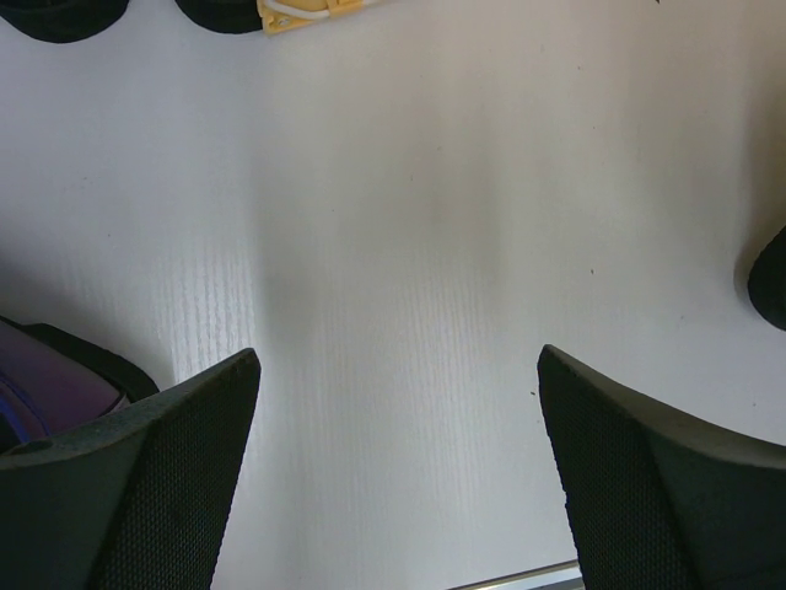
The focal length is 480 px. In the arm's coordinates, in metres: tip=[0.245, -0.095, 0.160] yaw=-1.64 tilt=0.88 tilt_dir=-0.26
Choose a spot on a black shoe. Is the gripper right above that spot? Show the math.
Black shoe: at (55, 21)
Spot straight below the gripper: (343, 323)
Gap right in the image ≈ -0.144 m
Gap up in the image ≈ 0.156 m
Image right, in the arm's axes = (cos(yaw), sin(yaw)) = (cos(-1.64), sin(-1.64)) = (-0.069, -0.998)
Image up, in the arm's axes = (-sin(yaw), cos(yaw)) = (0.998, -0.069)
Move = gap right × image right + gap up × image up = -0.144 × (-0.069, -0.998) + 0.156 × (0.998, -0.069) = (0.166, 0.133) m
Goal = tip + move = (0.245, -0.095) + (0.166, 0.133) = (0.411, 0.038) m
Length of the move = √(0.166² + 0.133²) = 0.213 m
Lined up (within 0.02 m)? 0.213 ≥ 0.02, so no
